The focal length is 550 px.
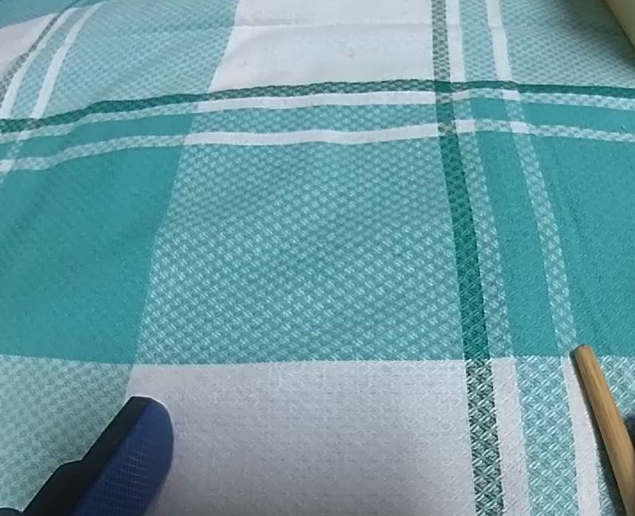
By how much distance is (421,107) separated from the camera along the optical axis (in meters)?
0.162

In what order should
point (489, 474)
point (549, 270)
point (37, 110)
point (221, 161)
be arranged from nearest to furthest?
point (489, 474), point (549, 270), point (221, 161), point (37, 110)

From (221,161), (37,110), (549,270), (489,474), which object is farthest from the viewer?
(37,110)

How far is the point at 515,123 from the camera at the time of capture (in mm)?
154

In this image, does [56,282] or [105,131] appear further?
[105,131]

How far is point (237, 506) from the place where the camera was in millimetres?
103

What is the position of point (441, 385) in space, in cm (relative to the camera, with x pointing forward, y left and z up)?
(11.2, -2.6, -2.7)

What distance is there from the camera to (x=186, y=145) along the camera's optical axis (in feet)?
0.539

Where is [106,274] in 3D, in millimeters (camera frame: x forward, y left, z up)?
(140, 57, -4)

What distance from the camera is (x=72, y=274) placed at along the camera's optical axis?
0.466 feet

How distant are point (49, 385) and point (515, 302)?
11.5cm

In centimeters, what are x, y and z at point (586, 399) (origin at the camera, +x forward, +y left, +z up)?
(10.5, -5.7, -3.1)

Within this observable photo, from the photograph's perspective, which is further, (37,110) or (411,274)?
(37,110)

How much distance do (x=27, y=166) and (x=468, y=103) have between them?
149 mm

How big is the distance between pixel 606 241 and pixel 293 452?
0.092m

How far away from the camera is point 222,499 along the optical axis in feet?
0.341

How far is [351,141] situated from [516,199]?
0.050 metres

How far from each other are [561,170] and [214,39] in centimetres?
13.6

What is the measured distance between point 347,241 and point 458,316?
34 mm

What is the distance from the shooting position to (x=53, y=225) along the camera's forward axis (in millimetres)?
153

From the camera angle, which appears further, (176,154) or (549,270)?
(176,154)

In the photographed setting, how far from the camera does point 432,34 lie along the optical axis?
0.608 feet

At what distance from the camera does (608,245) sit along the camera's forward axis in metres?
0.126
